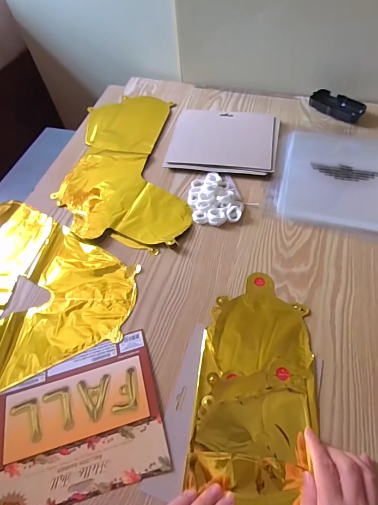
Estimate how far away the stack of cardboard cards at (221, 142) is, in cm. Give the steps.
Edge pixels: (171, 138), (277, 146)
Real size ≈ 20.8 cm
Apparent size = √((277 − 171)² + (146 − 138)²) = 106 px
Focal length ≈ 310 px
Distance = focal length × real size / apparent size = 310 × 20.8 / 106 = 60.8 cm
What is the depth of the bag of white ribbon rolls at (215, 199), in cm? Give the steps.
Edge pixels: (187, 202), (243, 203)
Real size ≈ 9.5 cm
Apparent size = √((243 − 187)² + (203 − 202)²) = 56 px
Distance = focal length × real size / apparent size = 310 × 9.5 / 56 = 52.6 cm
